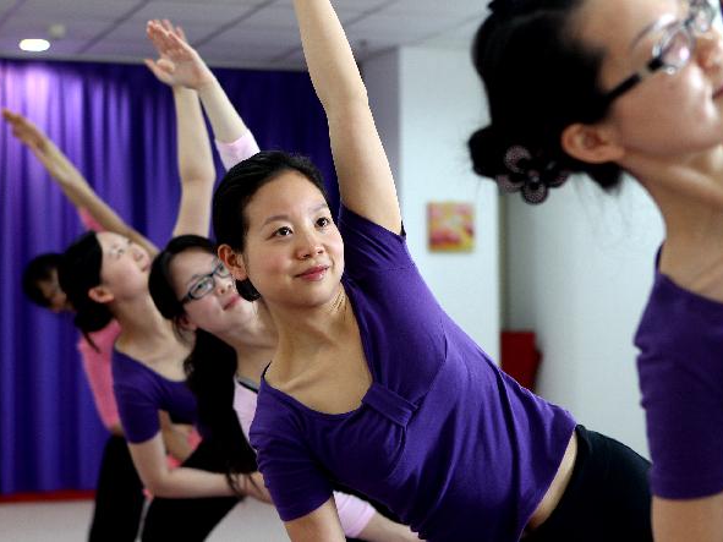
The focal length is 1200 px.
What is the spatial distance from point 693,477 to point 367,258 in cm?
87

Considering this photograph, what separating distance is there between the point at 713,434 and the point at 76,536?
5.83 m

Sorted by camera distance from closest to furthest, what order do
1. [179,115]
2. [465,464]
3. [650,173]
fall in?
1. [650,173]
2. [465,464]
3. [179,115]

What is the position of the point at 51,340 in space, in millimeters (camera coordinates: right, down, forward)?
(-1972, 444, 7679)

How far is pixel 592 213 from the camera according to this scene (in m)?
6.32

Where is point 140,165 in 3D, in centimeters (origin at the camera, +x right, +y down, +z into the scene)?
(-145, -69, 790)

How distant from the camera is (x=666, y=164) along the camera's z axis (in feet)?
3.80

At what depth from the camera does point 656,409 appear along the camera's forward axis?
45.5 inches

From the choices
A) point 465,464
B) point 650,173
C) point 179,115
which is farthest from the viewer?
point 179,115

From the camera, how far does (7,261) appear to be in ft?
25.0

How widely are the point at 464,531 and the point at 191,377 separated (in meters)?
1.52

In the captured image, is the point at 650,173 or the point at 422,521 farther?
the point at 422,521

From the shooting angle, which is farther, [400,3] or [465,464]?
[400,3]

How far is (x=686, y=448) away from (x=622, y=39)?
392 millimetres

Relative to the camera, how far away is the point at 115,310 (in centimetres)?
396

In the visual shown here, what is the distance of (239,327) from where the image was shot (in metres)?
3.12

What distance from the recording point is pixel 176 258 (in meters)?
3.29

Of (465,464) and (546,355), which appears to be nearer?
(465,464)

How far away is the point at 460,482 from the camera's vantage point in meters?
1.82

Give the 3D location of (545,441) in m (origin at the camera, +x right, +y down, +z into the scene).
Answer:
(0.29, 0.27, 1.88)

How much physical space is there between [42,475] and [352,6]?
3.58 meters

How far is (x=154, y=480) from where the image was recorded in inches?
145

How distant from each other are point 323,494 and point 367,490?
0.11 meters
